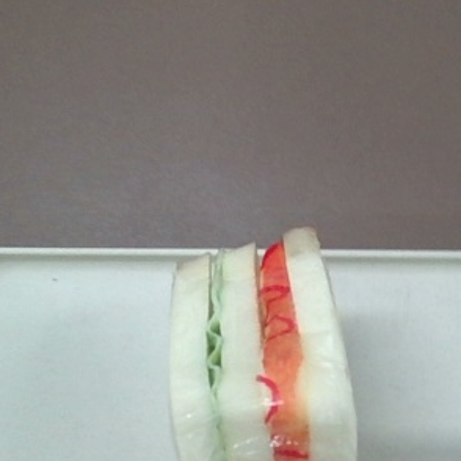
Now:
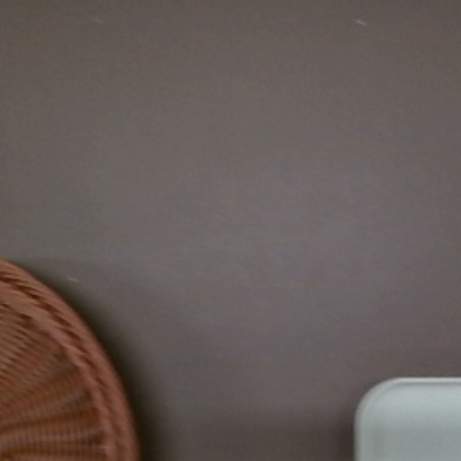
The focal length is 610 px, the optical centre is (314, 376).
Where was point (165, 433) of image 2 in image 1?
out of view
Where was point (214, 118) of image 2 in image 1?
out of view
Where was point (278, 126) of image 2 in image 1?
out of view
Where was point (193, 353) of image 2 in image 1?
out of view
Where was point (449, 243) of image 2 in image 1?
[78, 64]
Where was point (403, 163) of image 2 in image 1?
out of view
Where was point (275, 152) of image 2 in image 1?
out of view
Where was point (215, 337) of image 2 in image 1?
out of view
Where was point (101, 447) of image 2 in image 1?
out of view
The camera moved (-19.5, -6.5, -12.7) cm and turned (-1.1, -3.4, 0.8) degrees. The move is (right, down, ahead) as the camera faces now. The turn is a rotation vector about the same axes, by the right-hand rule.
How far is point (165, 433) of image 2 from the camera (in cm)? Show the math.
Match in image 1: out of view, so can't triangulate
Depth by eye: about 44.9 cm
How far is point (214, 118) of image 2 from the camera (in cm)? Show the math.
Match in image 1: out of view, so can't triangulate
Depth by eye: about 42.8 cm
